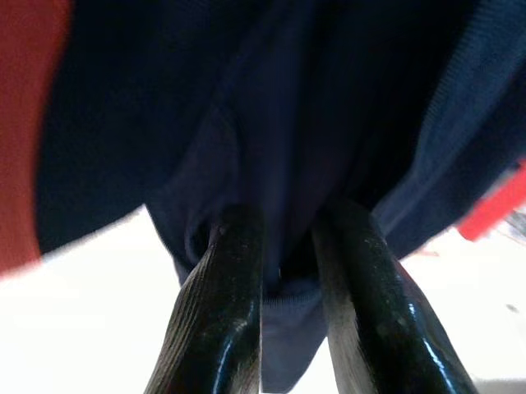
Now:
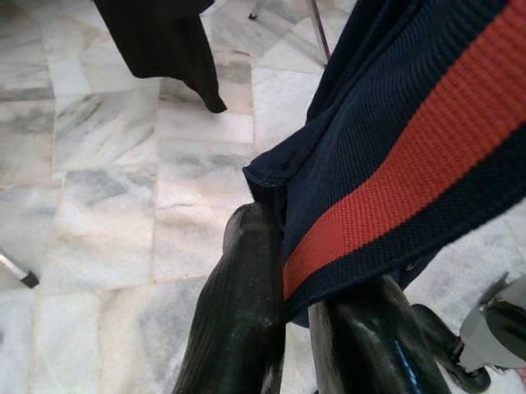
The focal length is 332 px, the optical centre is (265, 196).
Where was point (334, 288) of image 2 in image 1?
on the gripper
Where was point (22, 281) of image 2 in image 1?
out of view
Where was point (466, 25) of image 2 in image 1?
moved
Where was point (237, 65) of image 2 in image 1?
hidden
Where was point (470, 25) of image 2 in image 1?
moved
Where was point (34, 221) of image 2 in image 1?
out of view
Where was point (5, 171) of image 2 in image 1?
out of view
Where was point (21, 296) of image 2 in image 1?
out of view
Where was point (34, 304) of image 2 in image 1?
out of view
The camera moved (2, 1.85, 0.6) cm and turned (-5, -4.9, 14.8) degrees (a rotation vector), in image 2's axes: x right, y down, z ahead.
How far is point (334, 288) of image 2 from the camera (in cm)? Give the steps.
Same point in image 1: it moves with the camera, so can't triangulate
Depth by eye: about 6.1 cm
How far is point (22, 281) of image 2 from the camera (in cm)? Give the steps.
Same point in image 1: out of view, so can't triangulate
Depth by eye: about 74.3 cm
